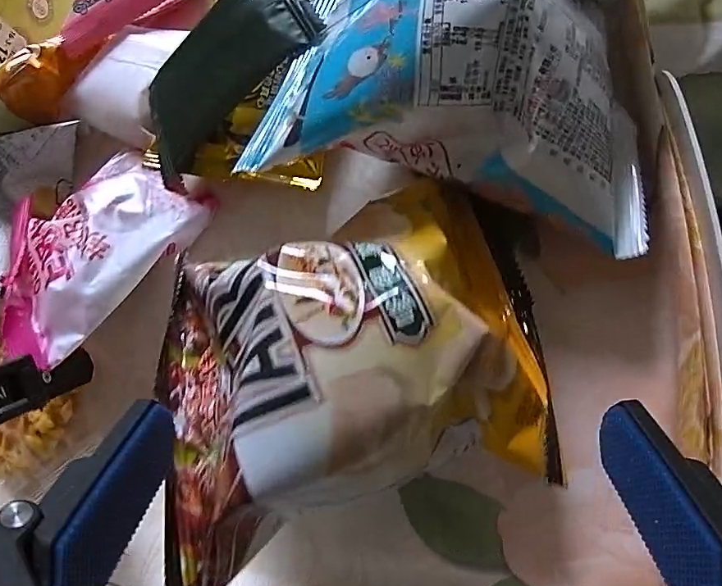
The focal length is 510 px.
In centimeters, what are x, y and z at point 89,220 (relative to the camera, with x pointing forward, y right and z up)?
(19.9, -12.1, 3.0)

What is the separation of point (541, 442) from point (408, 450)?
0.114 feet

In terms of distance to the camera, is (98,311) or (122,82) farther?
(122,82)

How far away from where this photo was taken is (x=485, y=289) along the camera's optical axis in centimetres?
13.6

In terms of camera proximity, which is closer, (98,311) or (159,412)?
(159,412)

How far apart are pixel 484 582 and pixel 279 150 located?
5.99 inches

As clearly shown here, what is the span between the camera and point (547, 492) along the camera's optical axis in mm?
146

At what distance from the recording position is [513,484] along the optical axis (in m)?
0.151

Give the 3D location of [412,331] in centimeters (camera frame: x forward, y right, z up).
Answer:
(11.3, 1.2, -0.9)

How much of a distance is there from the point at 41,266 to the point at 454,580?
0.684ft

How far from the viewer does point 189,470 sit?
0.125 meters

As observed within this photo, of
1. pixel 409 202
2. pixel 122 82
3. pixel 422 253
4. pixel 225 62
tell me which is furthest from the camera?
pixel 122 82

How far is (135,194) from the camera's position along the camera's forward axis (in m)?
0.204

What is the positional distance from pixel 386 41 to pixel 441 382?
94 mm

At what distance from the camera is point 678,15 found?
31.6cm

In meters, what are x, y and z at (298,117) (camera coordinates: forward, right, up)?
(0.140, -0.019, 0.051)

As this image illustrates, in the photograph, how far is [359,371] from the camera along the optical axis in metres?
0.110

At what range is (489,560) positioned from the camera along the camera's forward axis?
14.6 cm

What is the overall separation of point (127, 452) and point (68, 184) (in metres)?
0.221

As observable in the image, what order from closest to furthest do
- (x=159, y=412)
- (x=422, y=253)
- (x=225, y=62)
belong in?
(x=159, y=412)
(x=422, y=253)
(x=225, y=62)

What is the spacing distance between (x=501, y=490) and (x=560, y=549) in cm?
2.9

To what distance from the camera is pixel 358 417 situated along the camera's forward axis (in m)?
0.109

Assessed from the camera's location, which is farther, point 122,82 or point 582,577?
point 122,82
